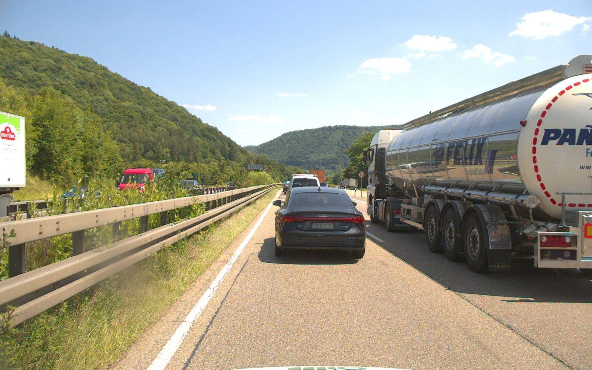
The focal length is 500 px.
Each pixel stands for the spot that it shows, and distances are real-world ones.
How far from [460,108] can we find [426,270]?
4.88m

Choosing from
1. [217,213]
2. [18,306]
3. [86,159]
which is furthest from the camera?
[86,159]

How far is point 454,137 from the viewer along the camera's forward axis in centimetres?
1075

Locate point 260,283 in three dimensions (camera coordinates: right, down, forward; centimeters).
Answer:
(-62, 146, 755)

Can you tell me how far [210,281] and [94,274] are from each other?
271 centimetres

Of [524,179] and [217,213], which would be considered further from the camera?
[217,213]

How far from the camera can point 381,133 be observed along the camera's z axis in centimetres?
1920

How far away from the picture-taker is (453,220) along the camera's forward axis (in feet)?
33.3

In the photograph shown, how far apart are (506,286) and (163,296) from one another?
4993mm

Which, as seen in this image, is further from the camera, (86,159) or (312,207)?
(86,159)

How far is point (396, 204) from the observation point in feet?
52.0

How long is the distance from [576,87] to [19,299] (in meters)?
7.07

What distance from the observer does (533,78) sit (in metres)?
8.42

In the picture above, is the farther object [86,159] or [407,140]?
[86,159]

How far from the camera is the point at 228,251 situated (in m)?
11.0

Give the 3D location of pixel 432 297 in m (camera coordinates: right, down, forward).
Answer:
(1.78, 1.49, 6.73)

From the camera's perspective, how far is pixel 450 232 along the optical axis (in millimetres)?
10333

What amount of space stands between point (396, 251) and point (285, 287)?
4.78 m

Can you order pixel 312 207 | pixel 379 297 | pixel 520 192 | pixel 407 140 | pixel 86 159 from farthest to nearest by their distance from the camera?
pixel 86 159, pixel 407 140, pixel 312 207, pixel 520 192, pixel 379 297

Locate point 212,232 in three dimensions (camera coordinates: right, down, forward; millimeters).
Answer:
(-2225, 1204, 12509)

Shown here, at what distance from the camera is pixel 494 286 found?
7.60 meters

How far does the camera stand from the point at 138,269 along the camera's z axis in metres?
6.98

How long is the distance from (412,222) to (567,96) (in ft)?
23.5
